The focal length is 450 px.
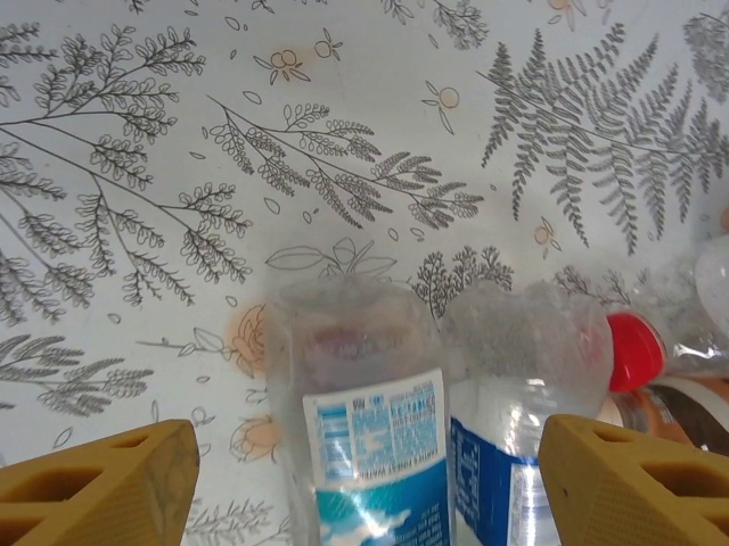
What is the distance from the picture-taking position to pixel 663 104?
213 mm

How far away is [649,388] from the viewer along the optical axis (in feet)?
0.664

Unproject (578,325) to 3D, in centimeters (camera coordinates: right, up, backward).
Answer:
(7.5, -1.8, -15.3)

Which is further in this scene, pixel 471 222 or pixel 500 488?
pixel 471 222

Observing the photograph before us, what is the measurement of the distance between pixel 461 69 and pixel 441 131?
26mm

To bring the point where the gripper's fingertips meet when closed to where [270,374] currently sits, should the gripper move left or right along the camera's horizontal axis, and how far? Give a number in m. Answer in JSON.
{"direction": "left", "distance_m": 0.034}

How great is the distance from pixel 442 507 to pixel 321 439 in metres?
0.046

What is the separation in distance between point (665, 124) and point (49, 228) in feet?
0.864

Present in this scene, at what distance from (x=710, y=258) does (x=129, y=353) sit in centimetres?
28.2

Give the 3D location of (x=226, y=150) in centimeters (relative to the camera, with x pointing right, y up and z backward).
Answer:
(-4.5, 4.2, -15.2)

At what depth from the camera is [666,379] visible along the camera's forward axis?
20.7 centimetres

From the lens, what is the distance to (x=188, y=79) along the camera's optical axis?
14.5 centimetres

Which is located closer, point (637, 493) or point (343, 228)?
point (637, 493)

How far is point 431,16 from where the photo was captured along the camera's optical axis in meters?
0.169

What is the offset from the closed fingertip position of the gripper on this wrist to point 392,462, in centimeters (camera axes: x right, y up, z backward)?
(0.7, -1.7, -3.0)

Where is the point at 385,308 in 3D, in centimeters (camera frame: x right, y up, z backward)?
(0.8, -1.1, -13.5)

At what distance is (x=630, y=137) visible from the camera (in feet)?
0.686

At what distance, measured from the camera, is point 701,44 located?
215 mm

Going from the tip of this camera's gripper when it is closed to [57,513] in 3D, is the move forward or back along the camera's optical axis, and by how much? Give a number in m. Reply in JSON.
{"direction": "back", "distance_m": 0.035}

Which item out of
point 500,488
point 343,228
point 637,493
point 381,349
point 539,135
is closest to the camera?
point 637,493

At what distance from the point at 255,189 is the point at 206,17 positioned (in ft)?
0.186

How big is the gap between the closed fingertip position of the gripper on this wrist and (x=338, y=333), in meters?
0.037

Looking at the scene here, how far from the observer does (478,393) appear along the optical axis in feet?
0.503

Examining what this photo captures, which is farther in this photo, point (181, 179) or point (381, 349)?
point (181, 179)

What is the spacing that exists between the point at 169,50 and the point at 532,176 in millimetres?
149

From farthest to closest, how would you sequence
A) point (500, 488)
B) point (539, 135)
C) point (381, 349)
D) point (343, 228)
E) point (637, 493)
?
point (539, 135), point (343, 228), point (500, 488), point (381, 349), point (637, 493)

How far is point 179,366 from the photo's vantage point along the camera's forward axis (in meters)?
0.157
